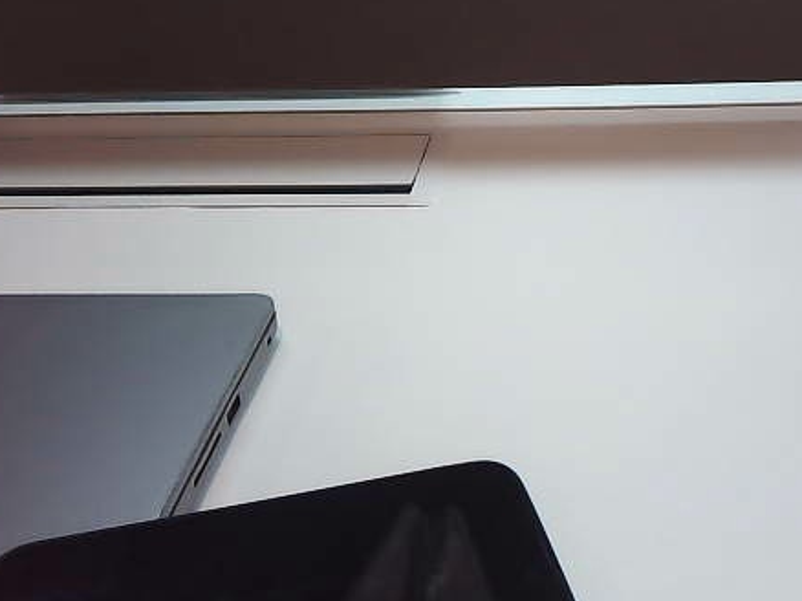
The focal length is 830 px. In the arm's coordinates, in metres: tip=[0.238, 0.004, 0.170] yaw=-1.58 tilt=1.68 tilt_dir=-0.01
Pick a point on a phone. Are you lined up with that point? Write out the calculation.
Phone: pixel (284, 574)
Spot straight below the gripper: below the picture
Error right in the picture ≈ -0.064 m
Error up in the picture ≈ 0.109 m
Picture right, in the arm's axes = (cos(yaw), sin(yaw)) = (cos(-1.58), sin(-1.58)) = (-0.009, -1.000)
Picture up, in the arm's axes = (-sin(yaw), cos(yaw)) = (1.000, -0.009)
Move = error right × picture right + error up × picture up = -0.064 × (-0.009, -1.000) + 0.109 × (1.000, -0.009) = (0.110, 0.063) m
New position = tip + move = (0.238, 0.004) + (0.110, 0.063) = (0.348, 0.067) m
Length of the move = √(0.110² + 0.063²) = 0.127 m
Lined up (within 0.02 m)? 0.127 ≥ 0.02, so no
